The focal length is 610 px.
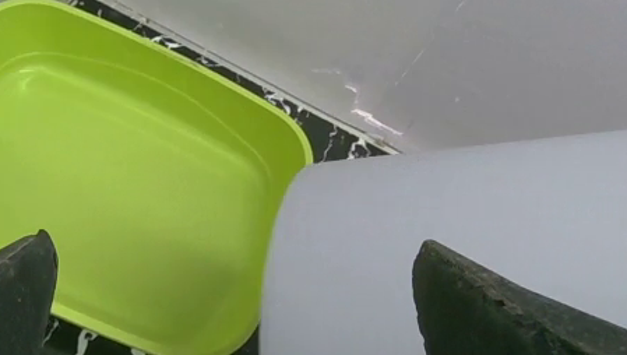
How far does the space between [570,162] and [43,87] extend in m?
0.523

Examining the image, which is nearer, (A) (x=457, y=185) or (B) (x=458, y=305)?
(B) (x=458, y=305)

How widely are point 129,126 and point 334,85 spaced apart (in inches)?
9.75

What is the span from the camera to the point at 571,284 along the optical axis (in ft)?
0.787

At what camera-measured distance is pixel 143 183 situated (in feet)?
1.966

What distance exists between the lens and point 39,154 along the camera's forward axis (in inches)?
22.47

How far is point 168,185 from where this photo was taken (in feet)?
2.000

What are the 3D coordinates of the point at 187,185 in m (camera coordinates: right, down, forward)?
(-0.132, 0.008, 0.619)

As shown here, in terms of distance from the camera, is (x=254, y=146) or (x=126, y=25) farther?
(x=126, y=25)

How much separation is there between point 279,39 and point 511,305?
0.624 metres

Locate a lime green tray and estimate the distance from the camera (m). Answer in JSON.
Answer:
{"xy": [78, 174], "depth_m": 0.577}

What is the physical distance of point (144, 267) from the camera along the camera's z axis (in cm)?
55.8

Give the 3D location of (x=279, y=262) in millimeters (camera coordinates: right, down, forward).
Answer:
(-17, 42, 303)

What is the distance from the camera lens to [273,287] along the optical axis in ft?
0.977

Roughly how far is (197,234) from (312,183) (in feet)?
0.957

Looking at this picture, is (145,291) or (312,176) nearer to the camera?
(312,176)

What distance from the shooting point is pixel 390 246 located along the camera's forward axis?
0.285 m

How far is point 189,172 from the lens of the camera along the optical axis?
627 millimetres
